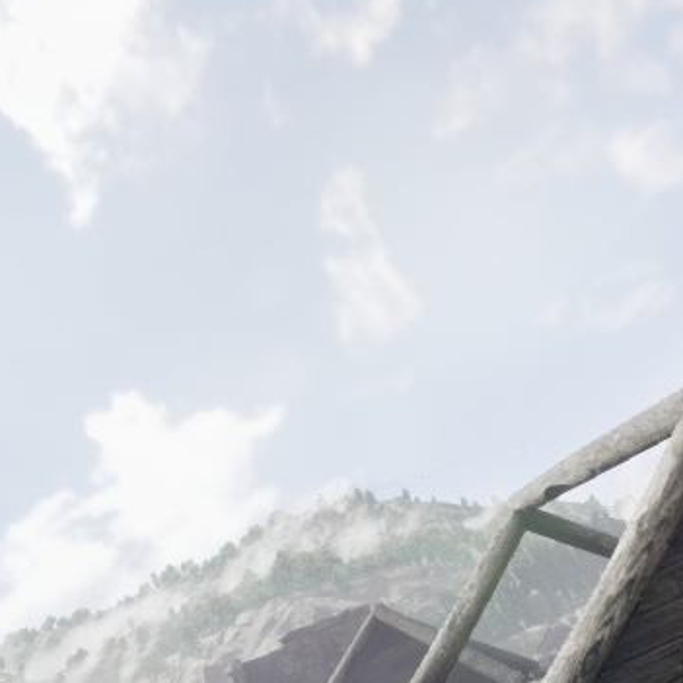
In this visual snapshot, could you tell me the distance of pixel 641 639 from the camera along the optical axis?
6.02 metres

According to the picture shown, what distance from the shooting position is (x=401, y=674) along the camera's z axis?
18.3m

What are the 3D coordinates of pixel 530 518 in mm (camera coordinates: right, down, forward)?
(3442, 3278, 11522)

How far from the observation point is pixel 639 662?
19.3ft

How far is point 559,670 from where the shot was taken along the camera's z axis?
5.66 meters

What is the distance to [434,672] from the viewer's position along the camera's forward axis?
9637 millimetres

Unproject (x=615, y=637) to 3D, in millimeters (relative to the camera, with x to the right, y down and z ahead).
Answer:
(2536, 2761, 5841)

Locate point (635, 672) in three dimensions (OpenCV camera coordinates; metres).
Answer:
(2.72, 3.08, 5.84)

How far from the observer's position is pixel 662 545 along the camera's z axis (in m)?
6.43

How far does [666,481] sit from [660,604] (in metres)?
1.28

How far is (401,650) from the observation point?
18671 mm

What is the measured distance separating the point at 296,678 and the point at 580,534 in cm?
1837

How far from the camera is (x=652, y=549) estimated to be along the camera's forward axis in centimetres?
637

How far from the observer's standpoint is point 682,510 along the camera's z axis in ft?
22.0
